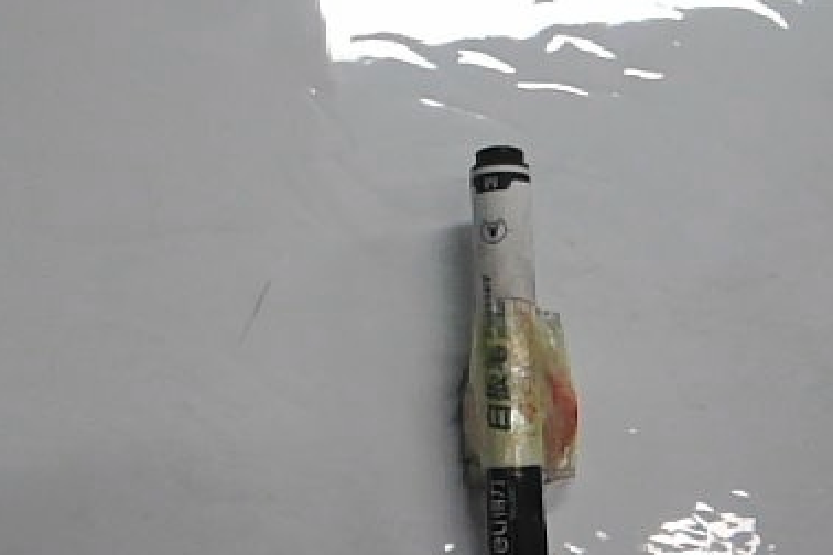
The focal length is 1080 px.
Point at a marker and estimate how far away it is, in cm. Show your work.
Location: (505, 377)
Edges: (477, 414), (543, 413)
Apparent span = √((543 - 477)² + (414 - 413)²) = 66 px
True span ≈ 1.6 cm
Distance from the camera = focal length · true span / apparent span = 1080 · 1.6 / 66 = 26.2 cm
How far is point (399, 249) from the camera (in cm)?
29.1
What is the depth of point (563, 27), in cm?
31.0
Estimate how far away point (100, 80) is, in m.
0.29
